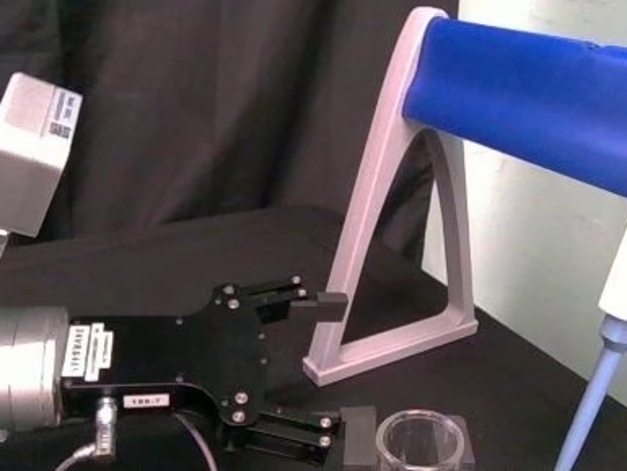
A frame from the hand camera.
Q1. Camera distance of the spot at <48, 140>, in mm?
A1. 214 mm

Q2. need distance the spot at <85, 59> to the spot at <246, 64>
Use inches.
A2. 6.9 in

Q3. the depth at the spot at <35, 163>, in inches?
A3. 8.4 in

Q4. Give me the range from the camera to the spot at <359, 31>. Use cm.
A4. 79.7 cm

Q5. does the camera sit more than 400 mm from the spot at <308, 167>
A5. Yep

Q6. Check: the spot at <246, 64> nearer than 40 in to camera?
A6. Yep

